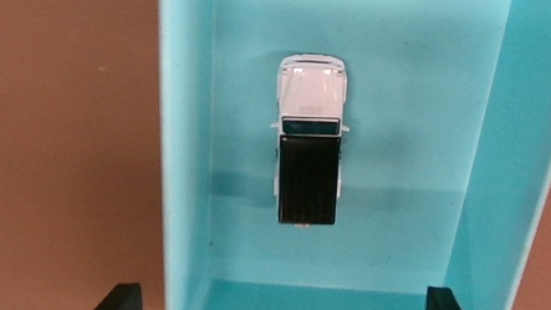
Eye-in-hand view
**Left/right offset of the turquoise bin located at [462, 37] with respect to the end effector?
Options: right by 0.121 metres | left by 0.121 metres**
right by 0.121 metres

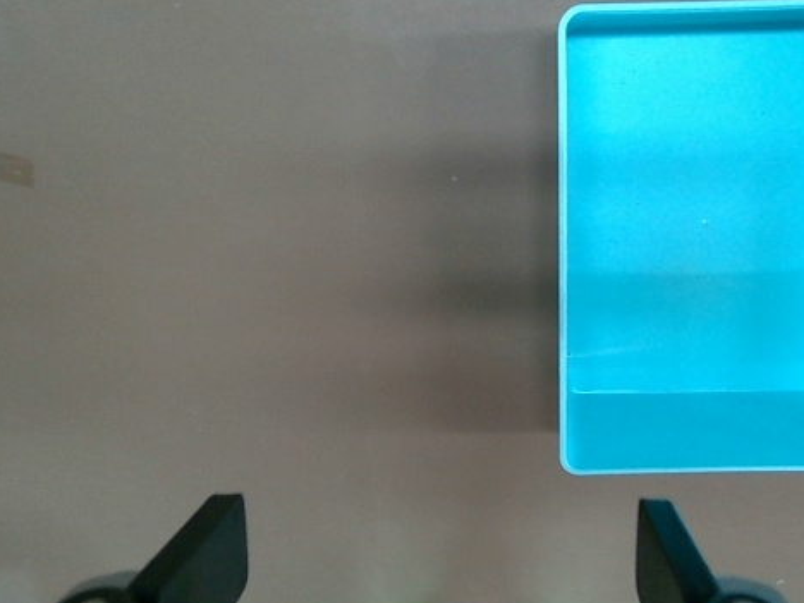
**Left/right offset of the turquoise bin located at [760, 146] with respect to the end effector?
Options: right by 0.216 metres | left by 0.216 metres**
right by 0.216 metres

